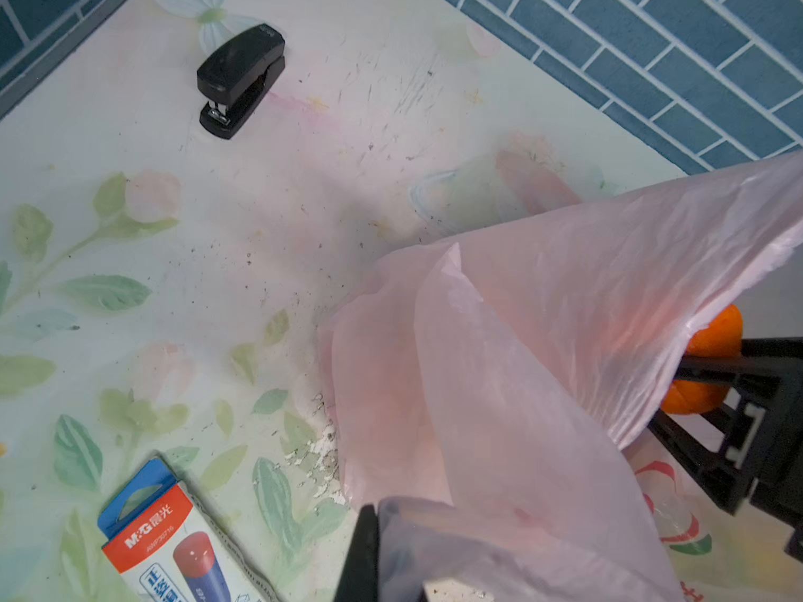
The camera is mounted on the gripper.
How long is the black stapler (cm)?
approx. 10.5 cm
